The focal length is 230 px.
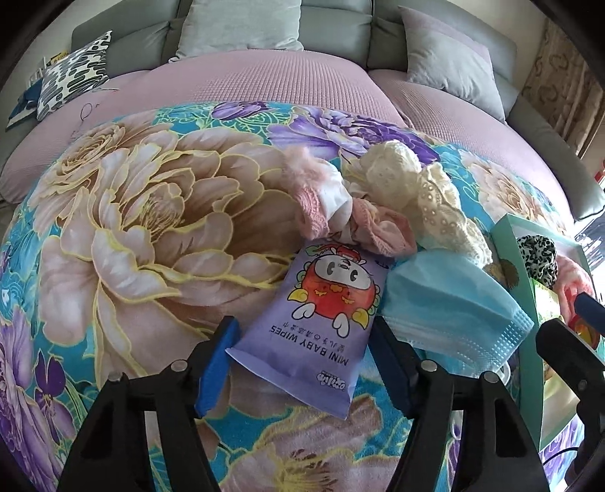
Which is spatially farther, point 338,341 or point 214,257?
point 214,257

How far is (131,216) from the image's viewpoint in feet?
0.48

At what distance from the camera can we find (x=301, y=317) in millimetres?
112

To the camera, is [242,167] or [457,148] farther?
[457,148]

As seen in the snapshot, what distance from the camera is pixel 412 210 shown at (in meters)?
0.13

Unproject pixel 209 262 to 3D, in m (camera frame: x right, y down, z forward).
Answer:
(-0.057, 0.001, 0.137)

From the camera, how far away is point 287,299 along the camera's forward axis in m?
0.12

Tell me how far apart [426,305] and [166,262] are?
0.515 ft

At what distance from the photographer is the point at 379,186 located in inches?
5.32

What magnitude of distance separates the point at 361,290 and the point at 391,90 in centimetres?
60.3

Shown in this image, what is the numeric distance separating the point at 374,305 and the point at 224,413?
0.10 metres

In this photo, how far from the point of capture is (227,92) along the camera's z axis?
0.28m

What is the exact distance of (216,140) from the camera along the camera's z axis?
0.20 metres

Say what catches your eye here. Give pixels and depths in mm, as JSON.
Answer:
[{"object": "floral blanket", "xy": [143, 211], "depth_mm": 149}]

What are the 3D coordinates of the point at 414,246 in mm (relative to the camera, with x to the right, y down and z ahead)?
(65, -8, 123)

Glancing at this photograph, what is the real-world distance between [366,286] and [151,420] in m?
0.15

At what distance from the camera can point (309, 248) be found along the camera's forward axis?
0.14 metres
